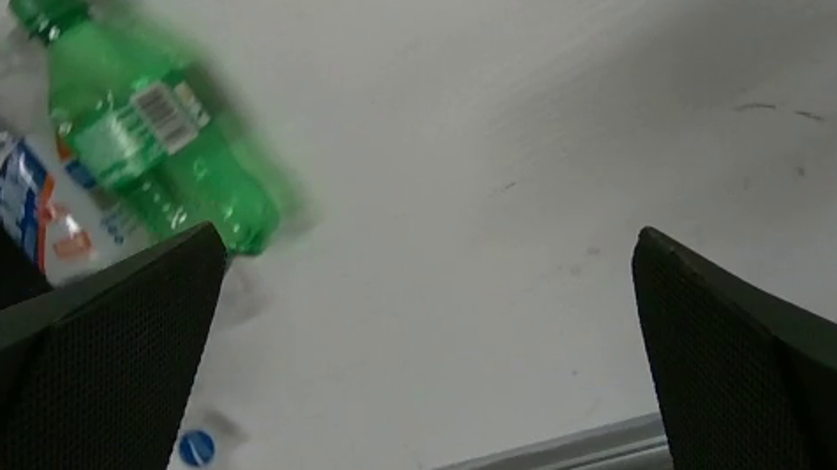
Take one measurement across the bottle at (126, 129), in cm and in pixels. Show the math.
Real size ≈ 6.0 cm
Opposite edges: (79, 157), (193, 90)
Apparent size = √((193 - 79)² + (157 - 90)²) = 132 px
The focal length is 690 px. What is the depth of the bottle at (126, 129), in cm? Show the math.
Distance = focal length · real size / apparent size = 690 · 6.0 / 132 = 31.4 cm
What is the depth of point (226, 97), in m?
0.35
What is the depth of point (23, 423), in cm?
8.0
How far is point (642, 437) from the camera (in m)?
0.39
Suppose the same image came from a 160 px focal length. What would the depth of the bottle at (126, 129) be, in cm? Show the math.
Distance = focal length · real size / apparent size = 160 · 6.0 / 132 = 7.3 cm
